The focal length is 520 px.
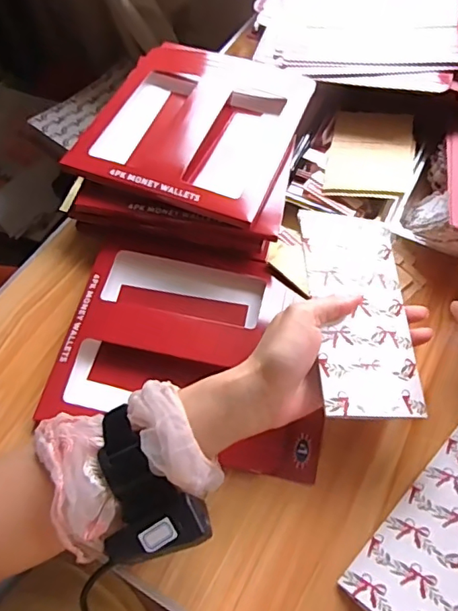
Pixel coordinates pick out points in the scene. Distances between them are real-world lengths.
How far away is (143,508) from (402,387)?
21.1cm

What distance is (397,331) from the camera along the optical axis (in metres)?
0.421

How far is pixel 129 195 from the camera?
1.620 ft

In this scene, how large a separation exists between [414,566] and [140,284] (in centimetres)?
32.6

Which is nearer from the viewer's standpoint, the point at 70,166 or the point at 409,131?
the point at 70,166

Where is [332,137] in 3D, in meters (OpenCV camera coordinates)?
(0.112, -0.182, 0.568)

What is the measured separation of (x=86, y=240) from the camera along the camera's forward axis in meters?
0.518

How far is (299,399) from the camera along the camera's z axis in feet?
1.260

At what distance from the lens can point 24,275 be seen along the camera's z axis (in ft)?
1.683

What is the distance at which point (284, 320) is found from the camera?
0.381 m

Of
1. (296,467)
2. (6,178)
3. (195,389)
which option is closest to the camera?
(195,389)

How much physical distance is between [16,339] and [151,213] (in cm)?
17.2

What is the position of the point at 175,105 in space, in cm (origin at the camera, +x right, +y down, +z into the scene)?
(-5.8, -21.7, 56.6)

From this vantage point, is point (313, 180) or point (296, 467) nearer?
point (296, 467)

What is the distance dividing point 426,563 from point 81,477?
0.244 metres

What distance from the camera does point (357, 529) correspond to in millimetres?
395

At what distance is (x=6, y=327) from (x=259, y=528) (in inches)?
11.35

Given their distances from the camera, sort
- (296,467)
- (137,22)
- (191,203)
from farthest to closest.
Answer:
1. (137,22)
2. (191,203)
3. (296,467)

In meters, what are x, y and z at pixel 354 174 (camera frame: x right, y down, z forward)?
(0.128, -0.134, 0.536)

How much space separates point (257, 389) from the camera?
1.196 ft

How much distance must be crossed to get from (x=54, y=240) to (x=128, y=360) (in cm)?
15.1

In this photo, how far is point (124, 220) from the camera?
0.499m

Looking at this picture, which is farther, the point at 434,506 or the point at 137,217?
the point at 137,217
